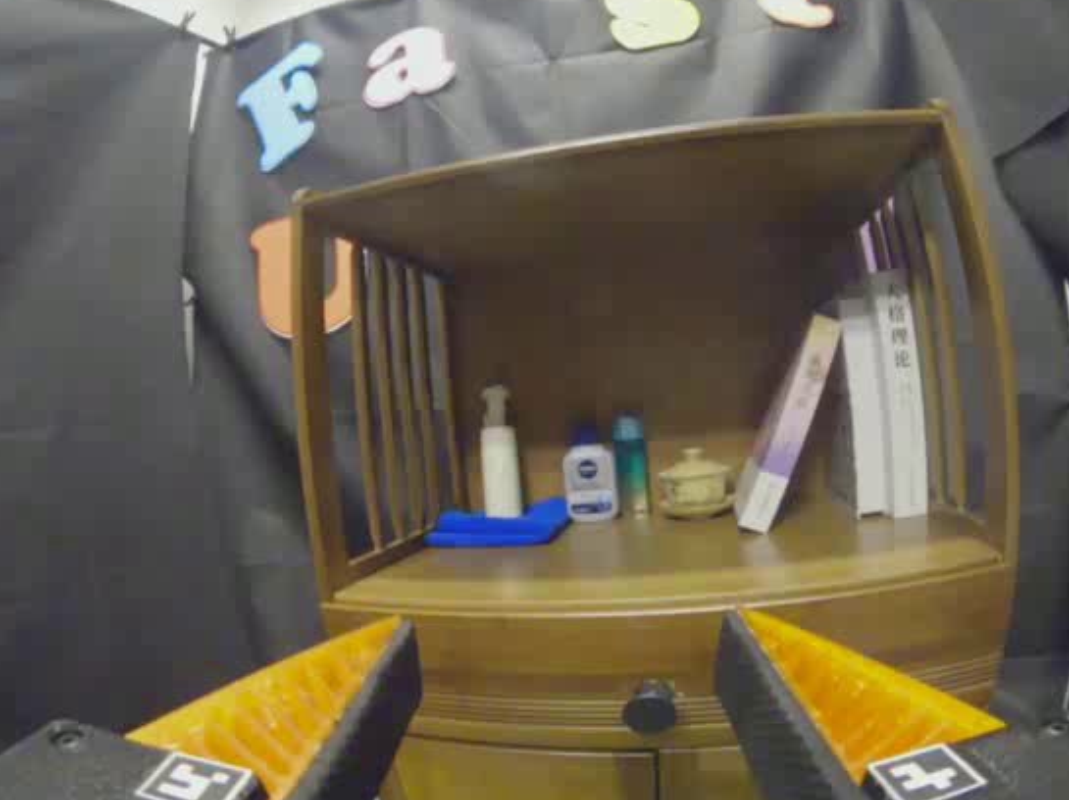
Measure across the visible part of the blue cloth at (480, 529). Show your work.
True size ~ 16.3 cm
Opposite edges: (425, 537), (567, 517)
Size in pixels = sqrt((567 - 425)**2 + (537 - 517)**2) = 143 px
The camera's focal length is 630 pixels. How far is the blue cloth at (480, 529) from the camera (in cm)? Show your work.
Depth = focal length * true size / size in pixels = 630 * 16.3 / 143 = 71.8 cm
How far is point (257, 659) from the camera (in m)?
1.129
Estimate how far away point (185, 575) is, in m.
1.037
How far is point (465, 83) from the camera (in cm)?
135.2
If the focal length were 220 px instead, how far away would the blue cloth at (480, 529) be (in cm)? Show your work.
Depth = focal length * true size / size in pixels = 220 * 16.3 / 143 = 25.1 cm
